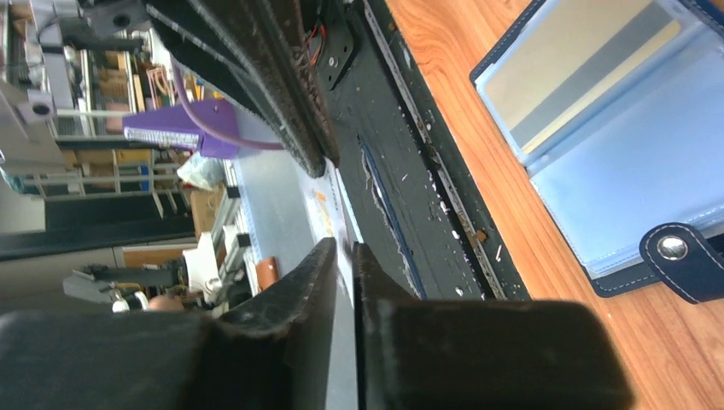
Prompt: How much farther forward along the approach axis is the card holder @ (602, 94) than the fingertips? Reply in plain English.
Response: In the gripper's forward direction, the gap from the tips to the card holder @ (602, 94) measures 6.9 cm.

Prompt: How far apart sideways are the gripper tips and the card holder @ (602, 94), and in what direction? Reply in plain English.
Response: With respect to the gripper tips, the lateral displacement of the card holder @ (602, 94) is 12.2 cm right.

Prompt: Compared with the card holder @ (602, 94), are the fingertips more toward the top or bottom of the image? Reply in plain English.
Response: The fingertips are nearer the bottom of the image than the card holder @ (602, 94).

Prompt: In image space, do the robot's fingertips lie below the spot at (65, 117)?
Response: Yes.

